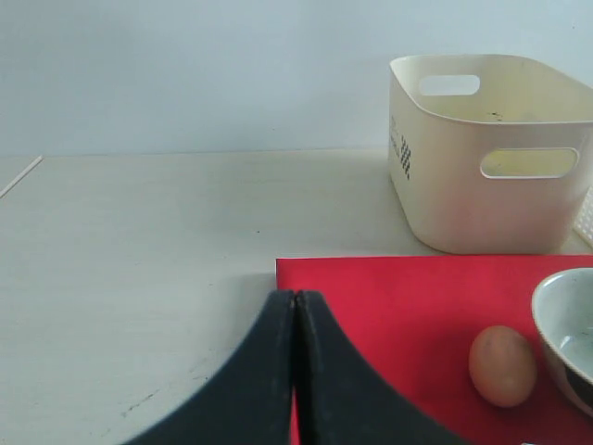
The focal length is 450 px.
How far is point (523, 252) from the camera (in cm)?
45.7
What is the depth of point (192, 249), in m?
0.484
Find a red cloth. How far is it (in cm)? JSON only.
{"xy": [412, 312], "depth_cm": 38.0}
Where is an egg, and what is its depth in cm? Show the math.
Location: (503, 365)
Edge pixels: (503, 325), (503, 407)
Size in the image = 407 - 325 = 82 px
Actual size ≈ 5.2 cm
Distance from the camera = focal length * actual size / size in the image = 450 * 5.2 / 82 = 28.5 cm
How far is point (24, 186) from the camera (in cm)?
63.4
